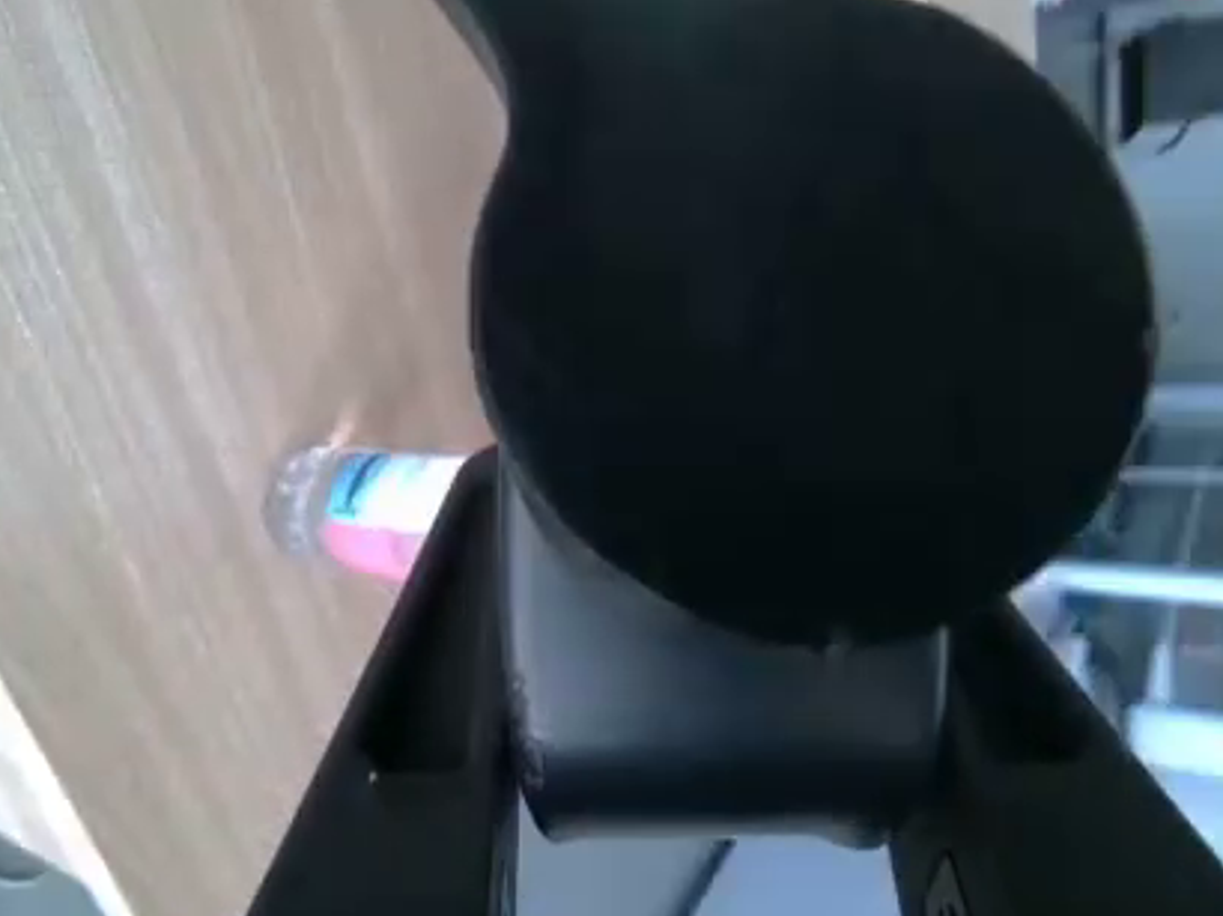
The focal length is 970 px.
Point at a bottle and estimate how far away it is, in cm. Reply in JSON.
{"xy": [359, 496], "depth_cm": 40.2}
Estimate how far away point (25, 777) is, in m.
0.39
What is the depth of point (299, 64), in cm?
45.6
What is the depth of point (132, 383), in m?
0.40
